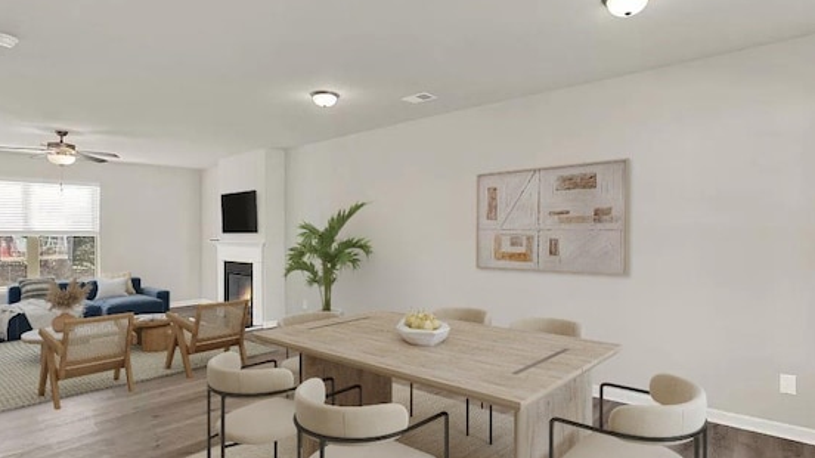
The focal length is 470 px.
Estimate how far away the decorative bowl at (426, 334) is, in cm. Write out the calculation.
Endpoints: (396, 330), (449, 334)
Real span ≈ 27.3 cm
Span in pixels = √((449 - 396)² + (334 - 330)²) = 53 px
Distance = focal length × real span / span in pixels = 470 × 27.3 / 53 = 242.1 cm
